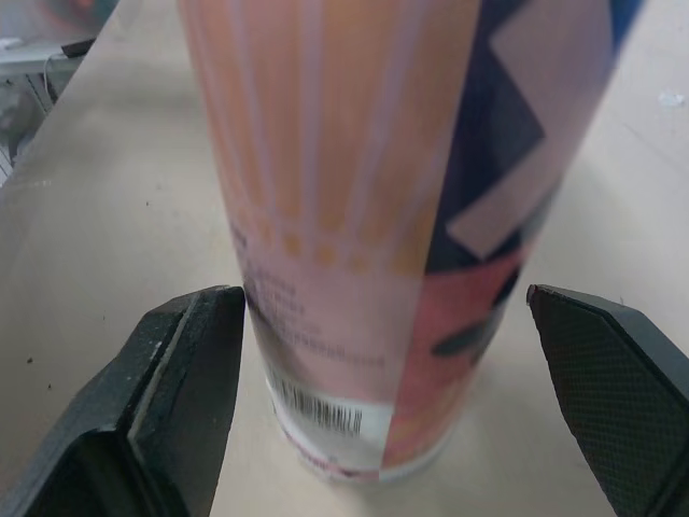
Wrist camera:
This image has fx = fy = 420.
Point <668, 115> or point <380, 262>, farther from camera?

Point <668, 115> is deeper.

How far off is point <149, 204> from whoever took this picture?

Maybe 20.8 centimeters.

Could you estimate how far point <301, 424> is from the camera?

Looks like 10.1 centimeters.

Estimate depth: point <354, 309>.

It's roughly 6.8 centimeters from the lens.

I'd like the distance from the camera to point <83, 437>.

Around 5.4 centimeters.

What's the depth of point <150, 357> in this frame?

Close to 6.4 centimeters.

